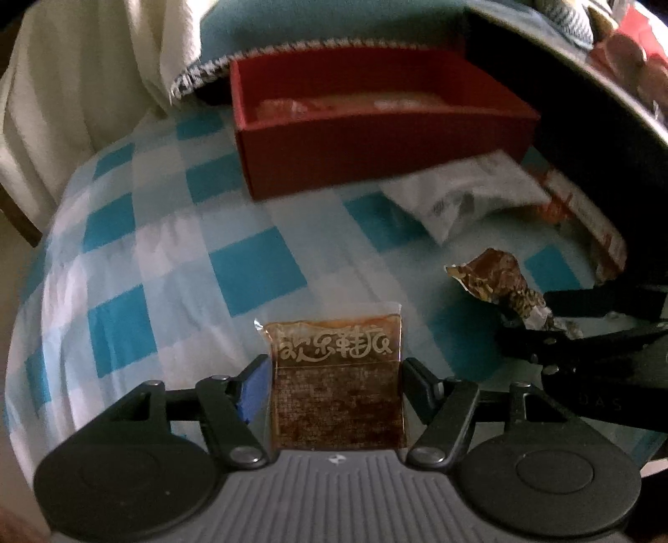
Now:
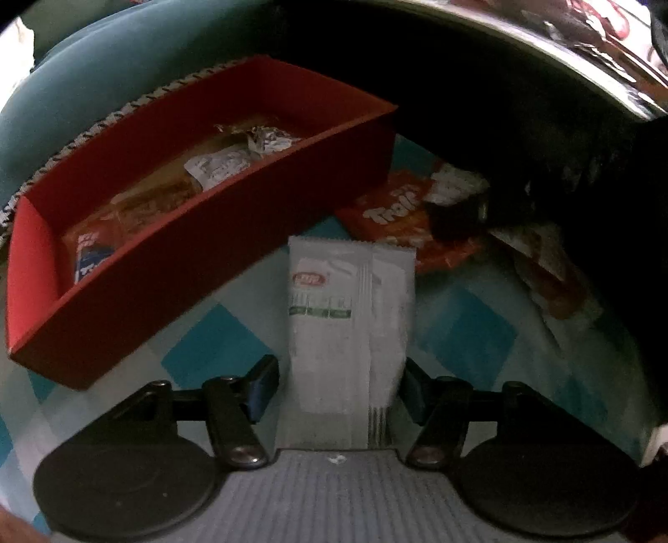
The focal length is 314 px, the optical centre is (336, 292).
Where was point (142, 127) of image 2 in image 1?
[349, 60]
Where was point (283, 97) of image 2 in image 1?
[456, 85]
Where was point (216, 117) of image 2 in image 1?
[398, 81]
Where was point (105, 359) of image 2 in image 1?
[293, 180]
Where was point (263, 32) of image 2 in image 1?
[449, 34]
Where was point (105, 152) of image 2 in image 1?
[314, 63]
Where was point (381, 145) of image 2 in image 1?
[523, 136]
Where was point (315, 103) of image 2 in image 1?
[481, 96]
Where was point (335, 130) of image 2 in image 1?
[503, 110]
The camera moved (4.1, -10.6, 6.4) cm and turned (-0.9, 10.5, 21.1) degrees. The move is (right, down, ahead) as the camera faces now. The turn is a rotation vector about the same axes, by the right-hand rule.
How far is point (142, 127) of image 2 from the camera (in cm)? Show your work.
Same point in image 1: (349, 60)
Lens distortion: too large to triangulate
Depth by eye ~ 22.0 cm
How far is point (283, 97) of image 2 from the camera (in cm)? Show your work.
Same point in image 1: (456, 85)
Lens distortion: too large to triangulate
Depth by eye ~ 25.9 cm
